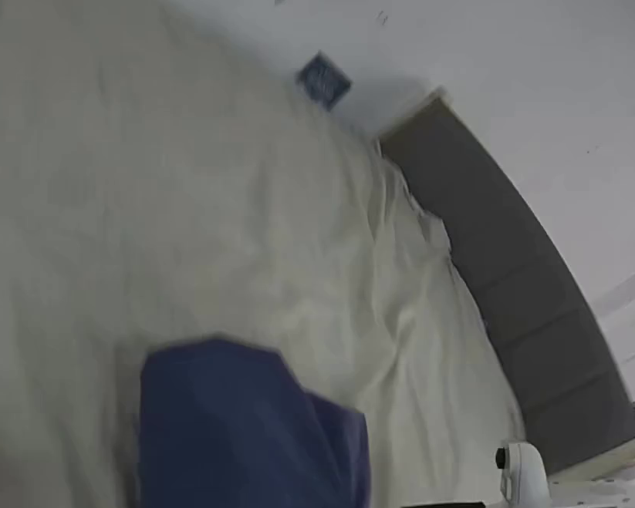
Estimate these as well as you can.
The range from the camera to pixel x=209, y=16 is 1035 millimeters.
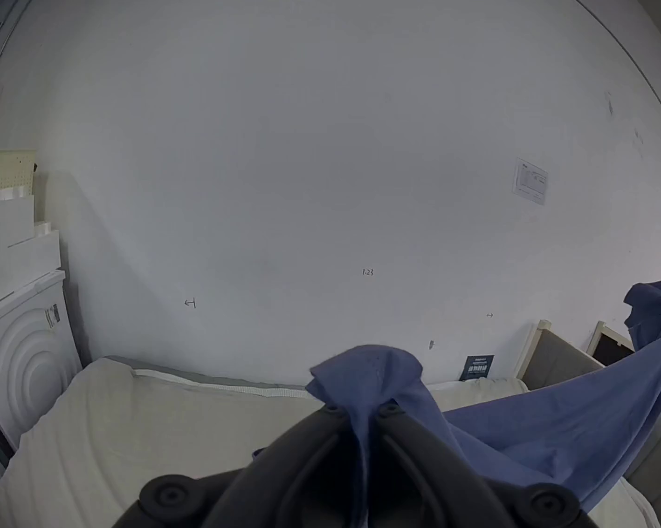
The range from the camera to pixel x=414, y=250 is 937 millimeters.
